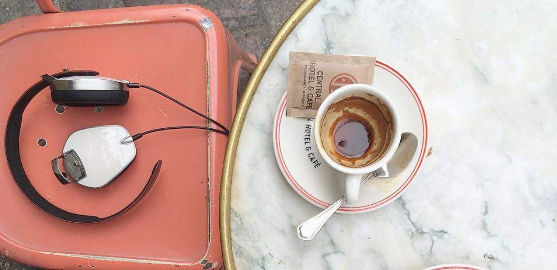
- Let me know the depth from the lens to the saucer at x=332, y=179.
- about 0.358 m
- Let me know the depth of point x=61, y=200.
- about 0.428 m
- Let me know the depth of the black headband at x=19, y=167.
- about 0.423 m
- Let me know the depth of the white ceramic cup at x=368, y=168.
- about 0.304 m
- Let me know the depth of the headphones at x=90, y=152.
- about 0.412 m
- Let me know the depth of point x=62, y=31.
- about 0.434 m
